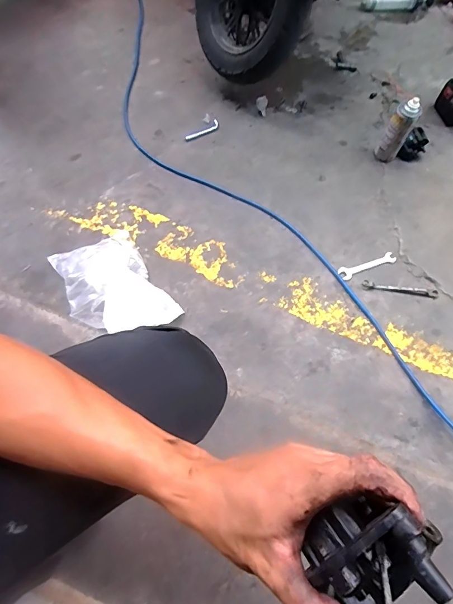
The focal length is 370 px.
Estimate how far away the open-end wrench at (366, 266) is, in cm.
96.9
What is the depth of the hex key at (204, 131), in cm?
112.7
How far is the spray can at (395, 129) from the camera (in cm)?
104.6
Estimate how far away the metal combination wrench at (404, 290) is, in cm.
94.4
